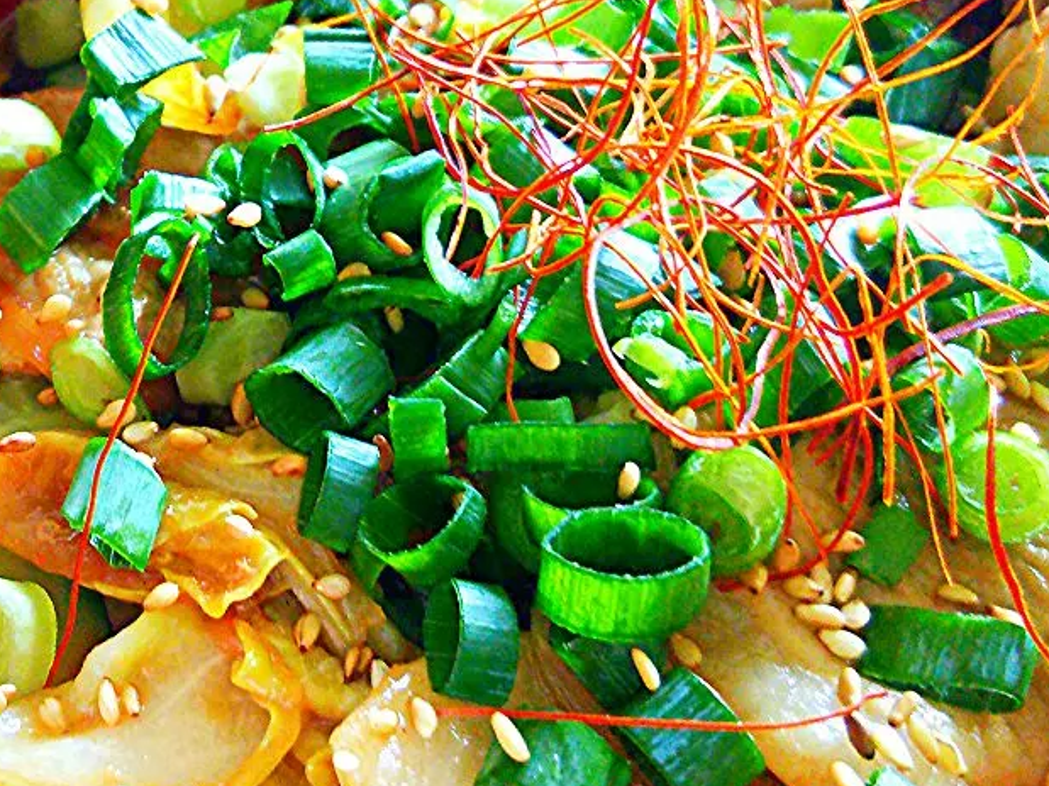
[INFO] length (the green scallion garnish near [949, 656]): 1.5cm
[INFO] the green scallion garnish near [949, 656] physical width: 0.8cm
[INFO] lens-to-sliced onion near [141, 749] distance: 24.4cm
